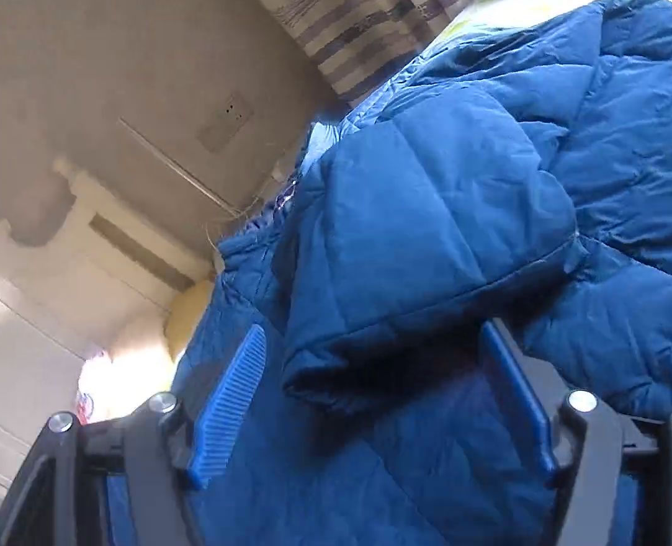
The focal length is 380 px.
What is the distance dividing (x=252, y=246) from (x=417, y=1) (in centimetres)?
43.7

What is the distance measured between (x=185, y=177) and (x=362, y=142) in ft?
2.983

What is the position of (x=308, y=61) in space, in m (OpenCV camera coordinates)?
(-0.098, -0.639, 1.046)

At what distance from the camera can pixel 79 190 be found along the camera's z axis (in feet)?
2.840

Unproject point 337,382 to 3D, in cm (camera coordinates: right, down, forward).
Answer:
(0.0, 4.9, 16.6)

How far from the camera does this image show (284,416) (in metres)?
0.227

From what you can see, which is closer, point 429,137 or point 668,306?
point 668,306

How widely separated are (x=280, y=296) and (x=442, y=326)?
19.3 cm

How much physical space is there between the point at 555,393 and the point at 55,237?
119.0cm

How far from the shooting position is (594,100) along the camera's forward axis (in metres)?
0.159

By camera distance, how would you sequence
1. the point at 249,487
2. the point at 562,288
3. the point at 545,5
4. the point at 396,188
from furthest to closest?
1. the point at 545,5
2. the point at 249,487
3. the point at 396,188
4. the point at 562,288

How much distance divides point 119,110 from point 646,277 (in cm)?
115.5

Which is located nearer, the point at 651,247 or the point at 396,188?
the point at 651,247

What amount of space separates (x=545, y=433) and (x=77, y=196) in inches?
44.85

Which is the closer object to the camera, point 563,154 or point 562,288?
point 562,288

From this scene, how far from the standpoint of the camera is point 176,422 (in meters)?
0.077

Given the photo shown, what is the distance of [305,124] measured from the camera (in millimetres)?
1118

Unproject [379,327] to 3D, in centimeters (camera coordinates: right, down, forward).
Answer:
(1.6, 2.0, 13.9)

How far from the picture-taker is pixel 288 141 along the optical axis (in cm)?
111.6

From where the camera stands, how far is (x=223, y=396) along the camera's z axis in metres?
0.088

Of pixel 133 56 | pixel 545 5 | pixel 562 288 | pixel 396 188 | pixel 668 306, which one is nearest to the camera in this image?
pixel 668 306

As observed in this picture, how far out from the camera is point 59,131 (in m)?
0.828

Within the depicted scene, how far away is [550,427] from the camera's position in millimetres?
66
